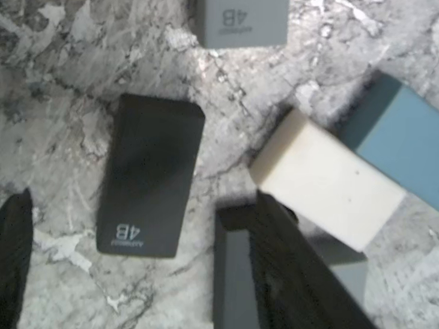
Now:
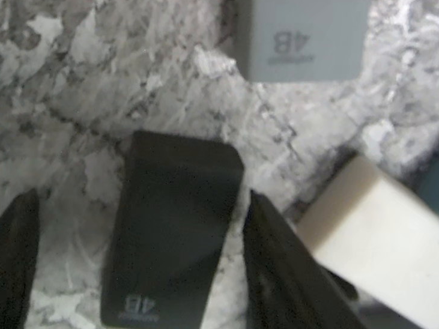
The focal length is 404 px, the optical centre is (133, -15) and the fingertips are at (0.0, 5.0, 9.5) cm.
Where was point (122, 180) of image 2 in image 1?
[112, 135]
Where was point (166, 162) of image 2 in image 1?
[146, 119]
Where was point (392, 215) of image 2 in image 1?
[318, 152]
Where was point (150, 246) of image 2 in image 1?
[135, 183]
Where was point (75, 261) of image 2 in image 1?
[75, 206]
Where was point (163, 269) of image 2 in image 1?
[146, 206]
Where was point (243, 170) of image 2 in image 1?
[206, 123]
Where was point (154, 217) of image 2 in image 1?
[137, 164]
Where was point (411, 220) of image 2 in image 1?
[333, 155]
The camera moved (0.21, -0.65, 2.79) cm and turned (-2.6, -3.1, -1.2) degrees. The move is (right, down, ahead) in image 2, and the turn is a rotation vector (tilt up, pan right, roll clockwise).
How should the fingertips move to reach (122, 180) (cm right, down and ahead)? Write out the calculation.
Same point in image 1: (112, 135)
Lens distortion: small
Corrected for the turn = (112, 135) rotated by (2.6, 3.1, 1.2) degrees = (131, 114)
Parallax in y = 114 - 180 = -66 px
Pixels from centre = 114 - (-15) = 129 px
Depth = (focal length * move down - pixels from centre * move ahead) / parallax = (404 * (-0.65) - 129 * 2.79) / (-66) = (-262.6 - 359.91) / (-66) = -622.51 / (-66) = 9.4 cm
Right of the camera: about -0.3 cm
Down from the camera: about 4.3 cm
From the fingertips = (right, down, depth) - fingertips = (-0.3, 4.3, 9.4) - (0.0, 5.0, 9.5) = (-0.3, -0.7, -0.1) cm
Between the fingers? yes
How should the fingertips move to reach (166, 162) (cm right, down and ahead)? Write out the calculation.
Same point in image 1: (146, 119)
Lens distortion: small
Corrected for the turn = (146, 119) rotated by (2.6, 3.1, 1.2) degrees = (165, 100)
Parallax in y = 100 - 162 = -62 px
Pixels from centre = 100 - (-15) = 115 px
Depth = (focal length * move down - pixels from centre * move ahead) / parallax = (404 * (-0.65) - 115 * 2.79) / (-62) = (-262.6 - 320.85) / (-62) = -583.45 / (-62) = 9.4 cm
Right of the camera: about 0.8 cm
Down from the camera: about 3.9 cm
From the fingertips = (right, down, depth) - fingertips = (0.8, 3.9, 9.4) - (0.0, 5.0, 9.5) = (0.8, -1.1, -0.1) cm
Between the fingers? maybe
